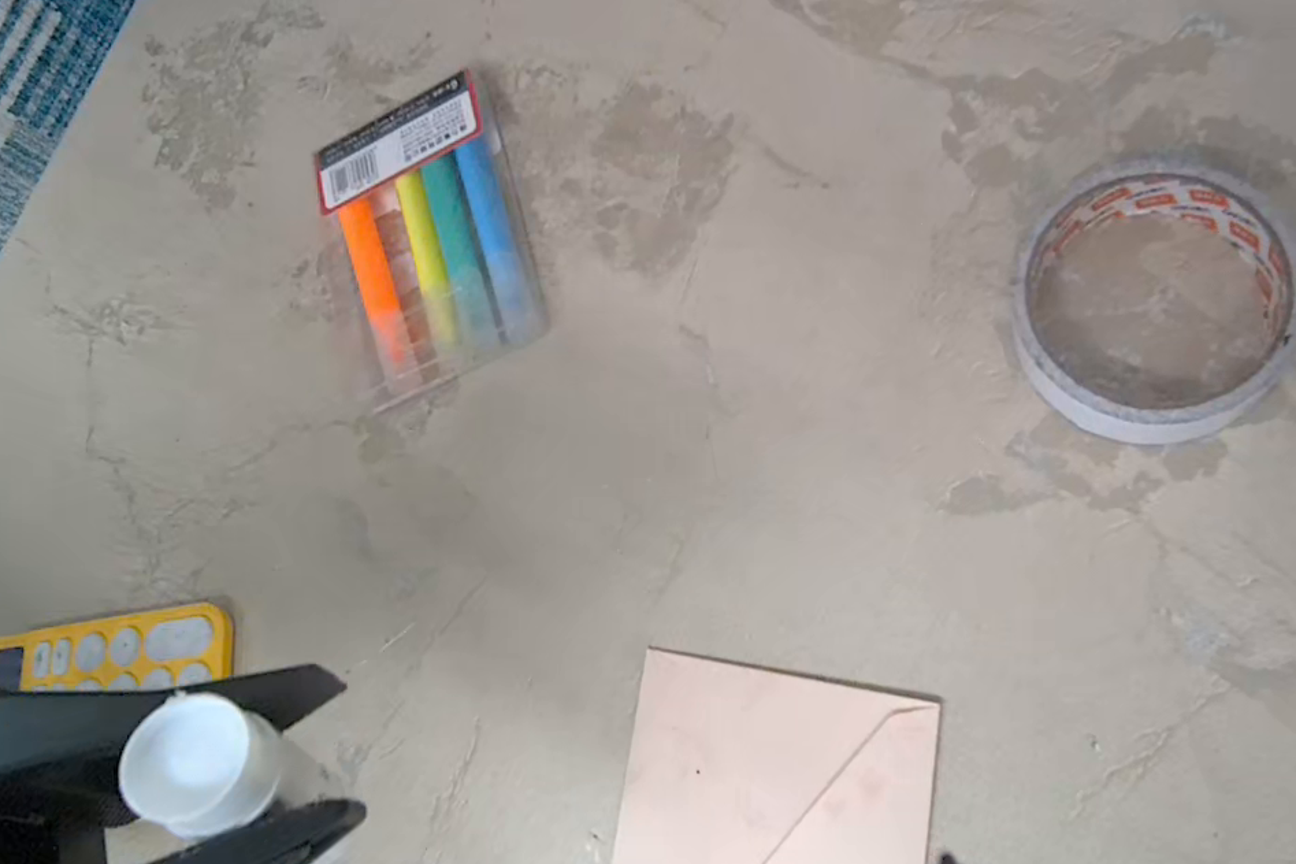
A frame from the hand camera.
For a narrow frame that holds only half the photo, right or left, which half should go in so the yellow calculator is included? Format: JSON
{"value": "left"}
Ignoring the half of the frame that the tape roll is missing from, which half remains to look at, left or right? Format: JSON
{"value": "right"}
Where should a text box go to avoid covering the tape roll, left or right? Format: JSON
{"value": "left"}
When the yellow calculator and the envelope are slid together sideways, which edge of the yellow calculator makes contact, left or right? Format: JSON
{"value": "right"}
